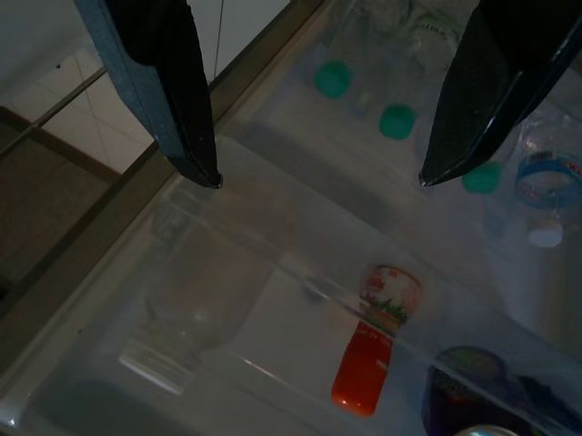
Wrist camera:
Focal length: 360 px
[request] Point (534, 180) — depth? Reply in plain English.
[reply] 40 centimetres, roughly.
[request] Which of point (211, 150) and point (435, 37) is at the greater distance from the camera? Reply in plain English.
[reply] That would be point (435, 37).
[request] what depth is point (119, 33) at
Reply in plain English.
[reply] 6 centimetres.
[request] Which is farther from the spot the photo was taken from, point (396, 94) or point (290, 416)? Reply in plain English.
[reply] Probably point (396, 94).
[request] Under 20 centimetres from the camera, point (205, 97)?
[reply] Yes
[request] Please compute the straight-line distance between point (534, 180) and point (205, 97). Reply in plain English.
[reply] Somewhere around 42 centimetres.
